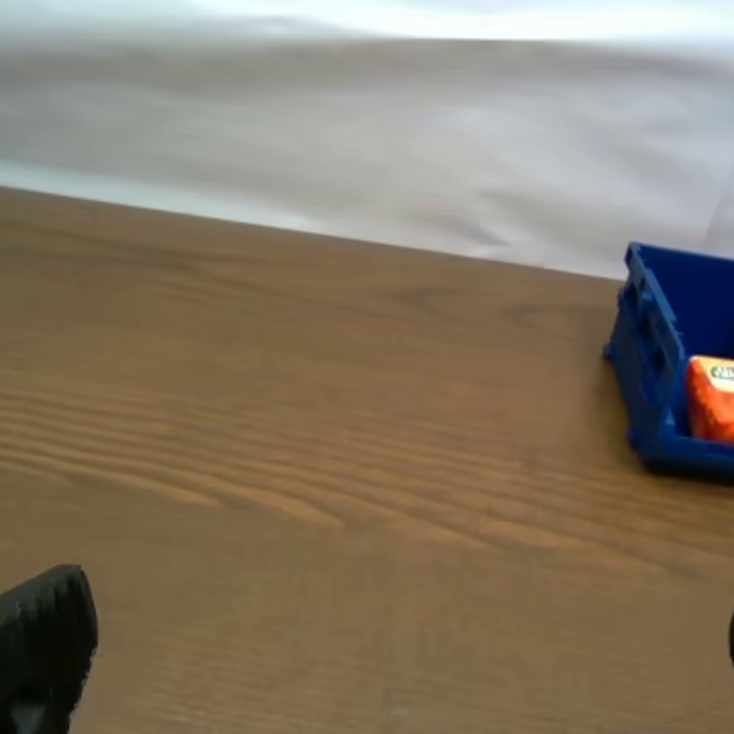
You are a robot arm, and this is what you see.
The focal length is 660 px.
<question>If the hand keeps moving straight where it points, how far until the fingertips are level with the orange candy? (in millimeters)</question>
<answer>257mm</answer>
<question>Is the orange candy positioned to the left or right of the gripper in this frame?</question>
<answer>right</answer>
